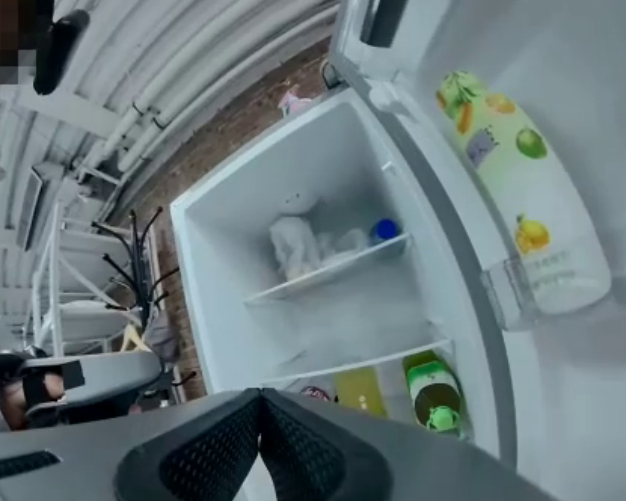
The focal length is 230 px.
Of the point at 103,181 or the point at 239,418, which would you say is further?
the point at 103,181

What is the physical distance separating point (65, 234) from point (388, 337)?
5.129ft

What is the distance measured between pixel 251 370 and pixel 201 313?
179 millimetres

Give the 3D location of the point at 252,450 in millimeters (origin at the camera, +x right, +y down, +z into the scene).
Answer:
(-24, 95, 83)

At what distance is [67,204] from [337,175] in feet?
7.337

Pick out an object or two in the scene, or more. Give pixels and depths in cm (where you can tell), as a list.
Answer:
- open white fridge [219,335]: 41.8 cm
- crumpled clear plastic bag [296,245]

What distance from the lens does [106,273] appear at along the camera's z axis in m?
1.258

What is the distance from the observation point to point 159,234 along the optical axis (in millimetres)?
1311

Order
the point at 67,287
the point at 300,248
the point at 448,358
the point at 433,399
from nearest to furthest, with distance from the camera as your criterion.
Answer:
the point at 433,399, the point at 448,358, the point at 300,248, the point at 67,287

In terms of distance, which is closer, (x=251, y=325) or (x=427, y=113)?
(x=427, y=113)

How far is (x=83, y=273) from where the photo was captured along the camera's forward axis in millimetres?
1101

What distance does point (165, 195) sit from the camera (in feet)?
4.489

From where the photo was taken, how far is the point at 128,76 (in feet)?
3.403

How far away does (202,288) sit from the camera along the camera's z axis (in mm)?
430

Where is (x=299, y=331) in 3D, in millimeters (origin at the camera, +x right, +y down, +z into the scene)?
(-41, 277, 757)

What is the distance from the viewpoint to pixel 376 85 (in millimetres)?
211

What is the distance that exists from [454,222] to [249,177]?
1.233 feet

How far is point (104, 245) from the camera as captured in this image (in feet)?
3.325
